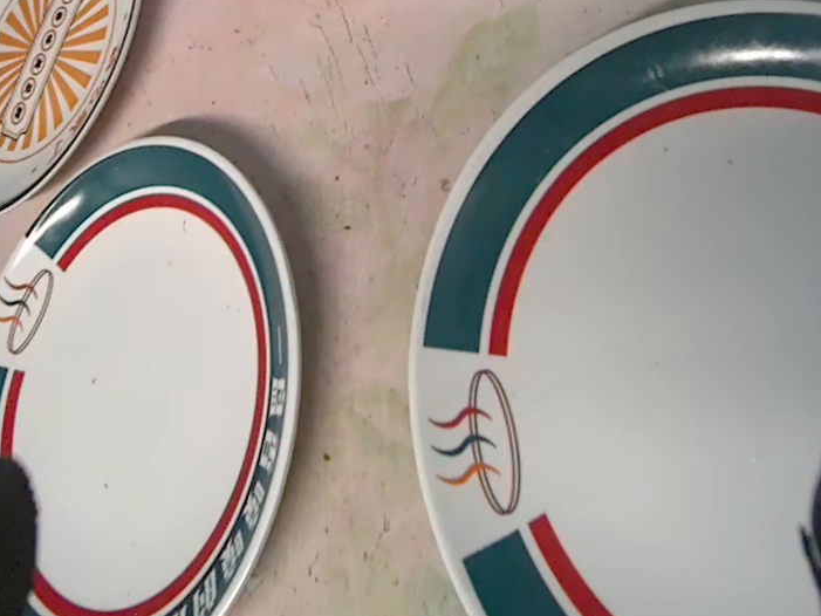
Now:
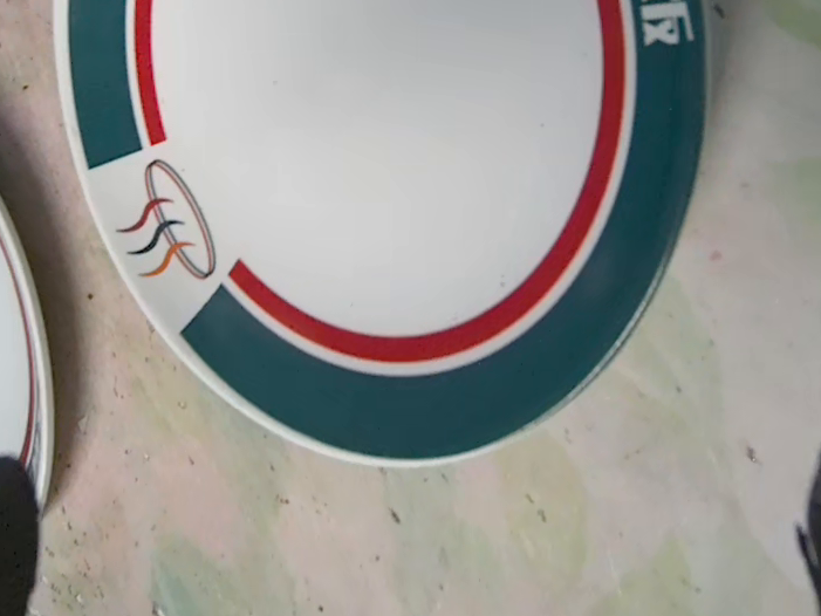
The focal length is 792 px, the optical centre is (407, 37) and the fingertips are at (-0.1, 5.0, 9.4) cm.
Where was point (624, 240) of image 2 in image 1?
out of view
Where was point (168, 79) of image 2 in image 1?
[530, 302]
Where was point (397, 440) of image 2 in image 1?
out of view
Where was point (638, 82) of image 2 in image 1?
out of view
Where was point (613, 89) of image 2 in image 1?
out of view
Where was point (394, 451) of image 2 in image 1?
out of view
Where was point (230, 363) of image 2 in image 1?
out of view
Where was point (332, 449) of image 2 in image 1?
out of view
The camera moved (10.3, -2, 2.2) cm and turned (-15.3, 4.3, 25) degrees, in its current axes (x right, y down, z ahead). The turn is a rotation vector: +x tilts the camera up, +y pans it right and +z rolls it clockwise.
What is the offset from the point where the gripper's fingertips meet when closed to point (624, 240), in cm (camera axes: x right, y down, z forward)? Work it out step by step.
In image 1: out of view, so can't triangulate
Estimated depth ≈ 15.6 cm
Right of the camera ≈ 4.3 cm
Down from the camera ≈ 3.7 cm
From the fingertips = (right, down, depth) − fingertips = (4.3, 3.7, 15.6) − (-0.1, 5.0, 9.4) = (4.4, -1.3, 6.2) cm
Between the fingers? no
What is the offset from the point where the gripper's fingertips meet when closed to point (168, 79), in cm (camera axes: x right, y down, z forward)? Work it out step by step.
In image 1: (530, 302)
Lens distortion: small
With the camera's turn undone = (530, 302) rotated by (15.3, -4.3, -25) degrees = (518, 27)
Shift in x = 518 − 168 = 350 px
Pixels from centre = 518 − 407 = 111 px
Depth = (focal length × move right − pixels from centre × move ahead) ÷ shift = (792 × 10.3 − 111 × 2.2) ÷ 350 = (8157.6 − 244.2) ÷ 350 = 7913.4 ÷ 350 = 22.6 cm
Right of the camera = (x − centre x) × depth ÷ focal length = (168 − 407) × 22.6 ÷ 792 = -6.8 cm
Down from the camera = (y − centre y) × depth ÷ focal length = (79 − 37) × 22.6 ÷ 792 = 1.2 cm
From the fingertips = (right, down, depth) − fingertips = (-6.8, 1.2, 22.6) − (-0.1, 5.0, 9.4) = (-6.7, -3.8, 13.2) cm
Between the fingers? no
